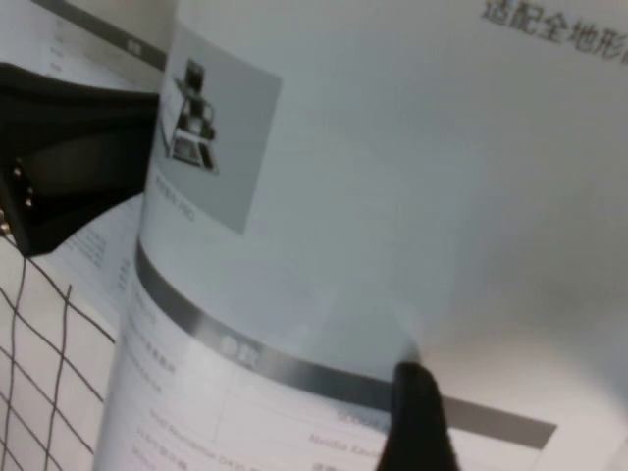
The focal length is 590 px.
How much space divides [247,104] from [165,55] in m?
0.127

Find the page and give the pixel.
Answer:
(392,176)

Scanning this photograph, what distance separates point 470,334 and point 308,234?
3.7 cm

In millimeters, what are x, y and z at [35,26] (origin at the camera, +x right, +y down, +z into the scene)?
(-130, -104, 282)

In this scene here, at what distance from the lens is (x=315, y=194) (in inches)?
4.58

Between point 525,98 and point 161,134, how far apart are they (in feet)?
0.274

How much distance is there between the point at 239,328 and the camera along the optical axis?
0.426ft

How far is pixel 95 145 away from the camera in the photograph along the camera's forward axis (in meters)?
0.206

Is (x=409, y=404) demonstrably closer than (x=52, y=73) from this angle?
Yes

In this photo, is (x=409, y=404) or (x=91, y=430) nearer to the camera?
(x=409, y=404)

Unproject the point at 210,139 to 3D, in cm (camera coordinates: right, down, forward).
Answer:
(-2.2, -2.3, 12.7)

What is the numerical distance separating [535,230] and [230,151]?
2.45 inches

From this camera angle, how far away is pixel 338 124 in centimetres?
11.2

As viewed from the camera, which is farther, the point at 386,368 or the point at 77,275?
the point at 77,275

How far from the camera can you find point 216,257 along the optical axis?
0.130 meters

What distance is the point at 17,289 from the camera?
0.348 m

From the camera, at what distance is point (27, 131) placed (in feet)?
0.621

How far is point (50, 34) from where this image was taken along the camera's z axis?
277mm
